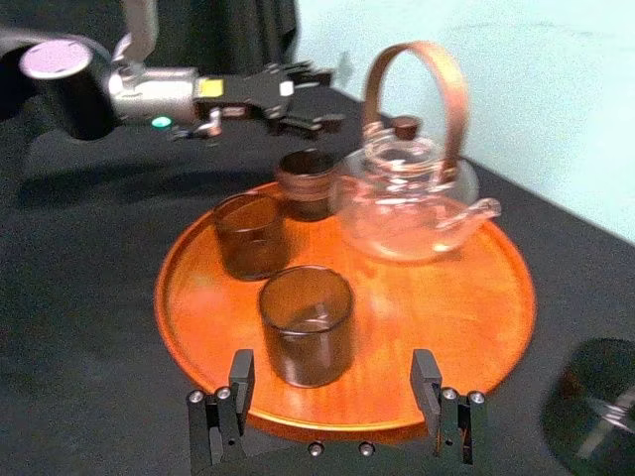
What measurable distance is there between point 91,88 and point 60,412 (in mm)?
291

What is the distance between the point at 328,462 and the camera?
0.118m

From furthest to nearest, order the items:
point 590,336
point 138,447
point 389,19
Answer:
1. point 389,19
2. point 590,336
3. point 138,447

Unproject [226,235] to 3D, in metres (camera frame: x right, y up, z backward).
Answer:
(-0.081, 0.007, -0.341)

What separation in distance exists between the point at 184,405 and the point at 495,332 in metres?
0.236

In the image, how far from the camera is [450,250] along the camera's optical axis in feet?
1.266

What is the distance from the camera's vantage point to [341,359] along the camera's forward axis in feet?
0.887

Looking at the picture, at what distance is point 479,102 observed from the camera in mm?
544

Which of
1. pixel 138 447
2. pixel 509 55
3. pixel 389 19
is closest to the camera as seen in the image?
pixel 138 447

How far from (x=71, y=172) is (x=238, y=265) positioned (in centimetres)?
39.7

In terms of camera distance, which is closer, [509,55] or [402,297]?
[402,297]

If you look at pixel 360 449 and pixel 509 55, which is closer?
pixel 360 449

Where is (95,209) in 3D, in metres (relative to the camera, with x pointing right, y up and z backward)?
(-0.282, 0.043, -0.489)

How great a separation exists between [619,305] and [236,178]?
44.4cm

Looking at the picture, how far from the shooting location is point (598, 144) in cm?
41.5

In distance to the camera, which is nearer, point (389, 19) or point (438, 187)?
point (438, 187)

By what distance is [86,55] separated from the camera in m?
0.373

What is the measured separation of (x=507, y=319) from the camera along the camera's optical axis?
31.2cm

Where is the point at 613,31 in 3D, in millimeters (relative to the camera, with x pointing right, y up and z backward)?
(283, 205, -373)

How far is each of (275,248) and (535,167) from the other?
359mm

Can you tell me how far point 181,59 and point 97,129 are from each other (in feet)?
2.416

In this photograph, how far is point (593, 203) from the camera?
43.7 centimetres

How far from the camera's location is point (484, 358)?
284 mm
